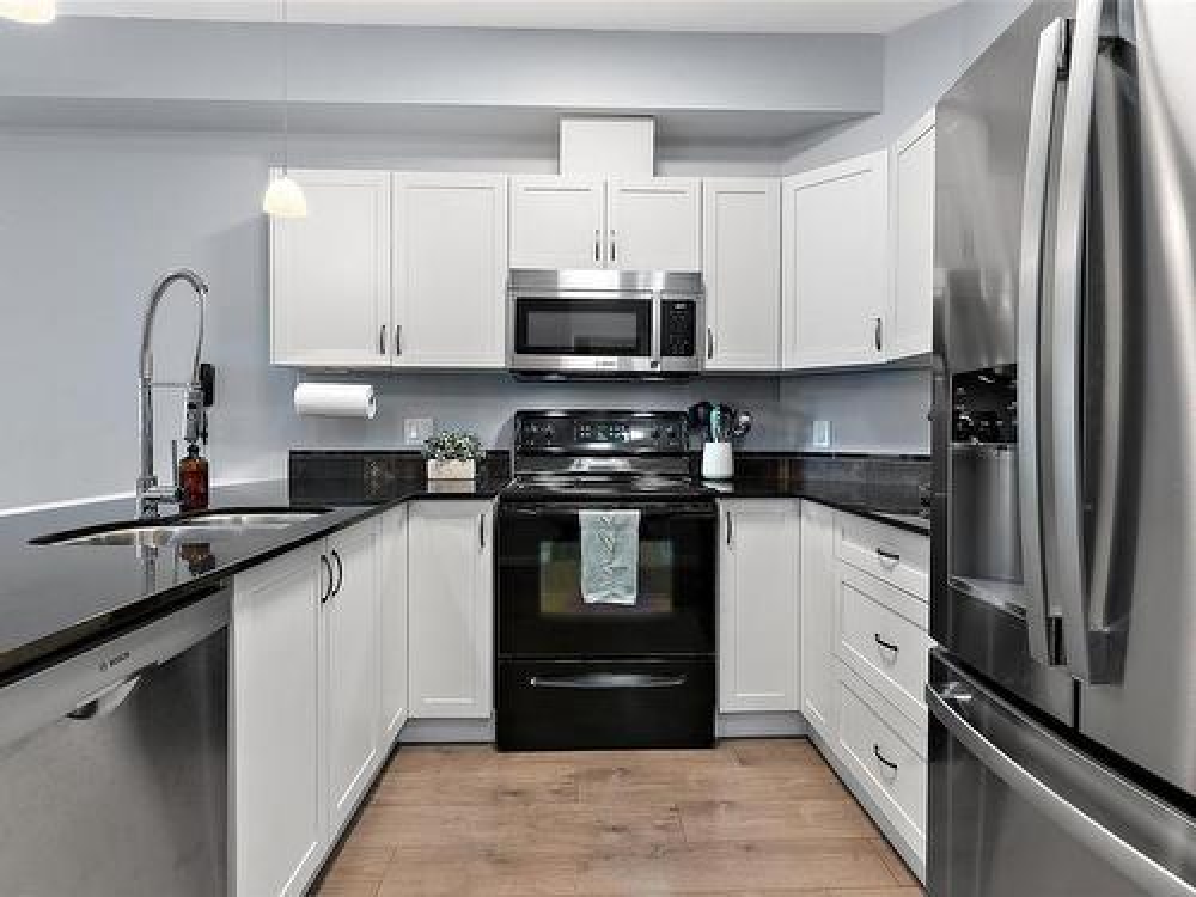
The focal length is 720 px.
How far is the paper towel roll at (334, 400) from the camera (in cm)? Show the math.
Edges: (292, 398), (376, 401)
True size ≈ 32.9 cm
Apparent size = √((376 - 292)² + (401 - 398)²) = 84 px
Depth = focal length × true size / apparent size = 720 × 32.9 / 84 = 282.0 cm
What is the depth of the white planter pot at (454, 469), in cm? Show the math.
Edges: (426, 469), (476, 469)
True size ≈ 20.7 cm
Apparent size = 476 - 426 = 50 px
Depth = focal length × true size / apparent size = 720 × 20.7 / 50 = 298.1 cm
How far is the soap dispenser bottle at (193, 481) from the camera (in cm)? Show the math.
Edges: (193, 443), (193, 511)
True size ≈ 19.1 cm
Apparent size = 511 - 443 = 68 px
Depth = focal length × true size / apparent size = 720 × 19.1 / 68 = 202.2 cm
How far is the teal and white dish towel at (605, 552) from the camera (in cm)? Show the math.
Edges: (610, 509), (610, 605)
True size ≈ 33.3 cm
Apparent size = 605 - 509 = 96 px
Depth = focal length × true size / apparent size = 720 × 33.3 / 96 = 249.7 cm
